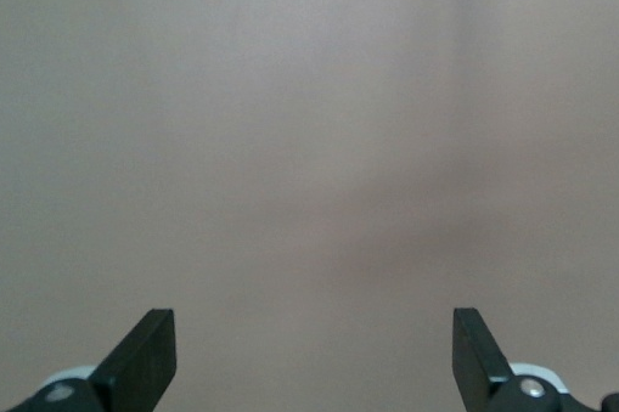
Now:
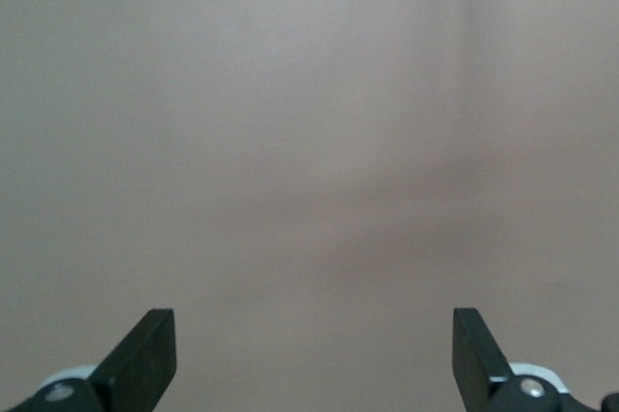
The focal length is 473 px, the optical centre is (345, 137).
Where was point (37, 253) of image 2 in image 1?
[39, 258]
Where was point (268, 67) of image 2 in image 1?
[260, 64]
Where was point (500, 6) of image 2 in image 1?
out of view
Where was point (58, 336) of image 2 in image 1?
[63, 339]
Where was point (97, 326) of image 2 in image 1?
[101, 329]
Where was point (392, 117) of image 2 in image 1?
[387, 110]
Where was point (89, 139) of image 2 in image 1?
[86, 143]
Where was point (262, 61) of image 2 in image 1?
[253, 58]
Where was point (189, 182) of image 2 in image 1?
[186, 183]
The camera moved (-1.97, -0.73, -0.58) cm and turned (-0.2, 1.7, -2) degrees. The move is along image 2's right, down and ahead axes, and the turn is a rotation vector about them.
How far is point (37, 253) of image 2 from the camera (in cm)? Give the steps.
Match in image 1: (39, 258)
Lens distortion: small
With the camera's turn undone = (39, 258) rotated by (0.2, -1.7, 2) degrees = (15, 247)
Disparity in x = 15 - 37 = -22 px
Pixels from centre = 15 - 345 = -330 px
Depth = (focal length * move right - pixels from centre * move ahead) / disparity = (473 * (-1.97) - (-330) * (-0.58)) / (-22) = (-931.81 - 191.4) / (-22) = -1123.21 / (-22) = 51.1 cm
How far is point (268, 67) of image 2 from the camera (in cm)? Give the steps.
Match in image 1: (260, 64)
Lens distortion: small
With the camera's turn undone = (260, 64) rotated by (0.2, -1.7, 2) degrees = (248, 59)
Disparity in x = 248 - 268 = -20 px
Pixels from centre = 248 - 345 = -97 px
Depth = (focal length * move right - pixels from centre * move ahead) / disparity = (473 * (-1.97) - (-97) * (-0.58)) / (-20) = (-931.81 - 56.26) / (-20) = -988.07 / (-20) = 49.4 cm
